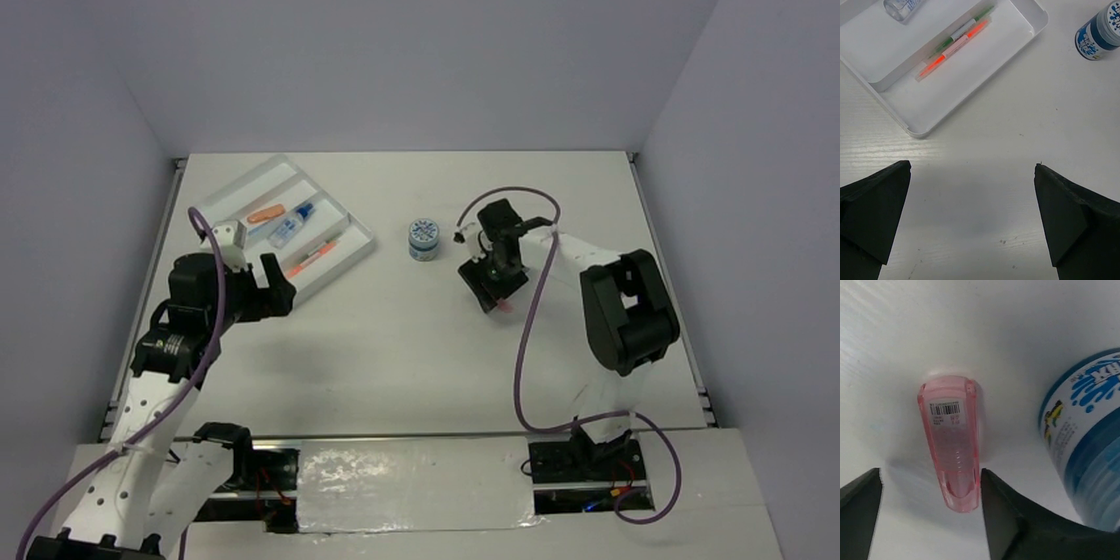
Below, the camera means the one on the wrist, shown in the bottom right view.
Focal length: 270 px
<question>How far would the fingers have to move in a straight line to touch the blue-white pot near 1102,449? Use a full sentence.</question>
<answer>Right now, the blue-white pot near 1102,449 is 8.6 centimeters from the gripper tips.</answer>
